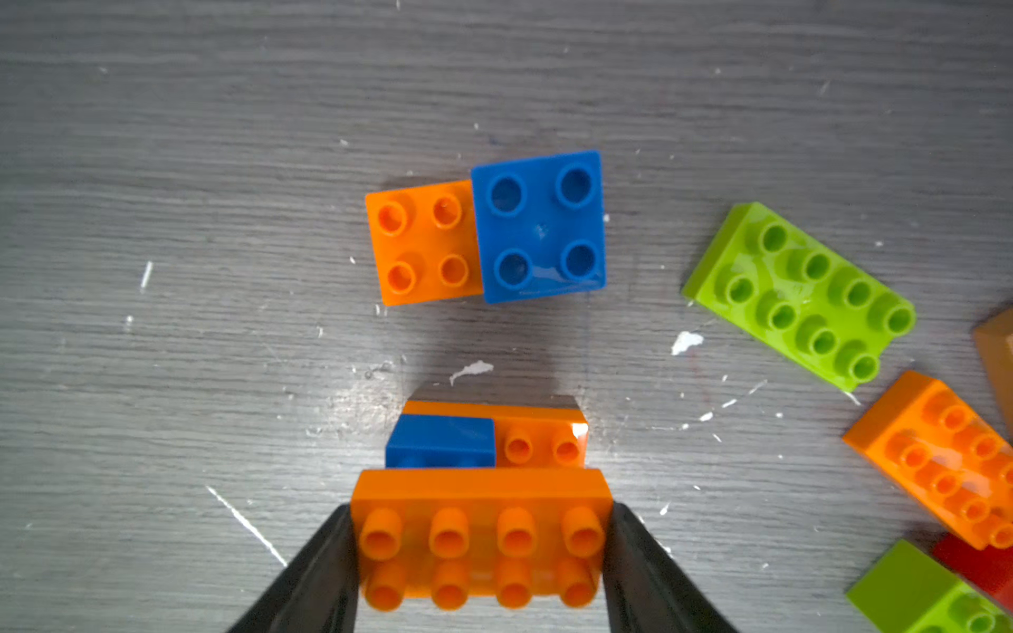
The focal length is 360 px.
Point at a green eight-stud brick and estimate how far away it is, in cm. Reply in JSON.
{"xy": [799, 297], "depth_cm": 10.7}
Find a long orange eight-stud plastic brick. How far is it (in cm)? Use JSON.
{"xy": [481, 540], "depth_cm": 8.4}
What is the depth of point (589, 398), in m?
0.125
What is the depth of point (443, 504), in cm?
8.2
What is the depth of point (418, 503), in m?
0.081
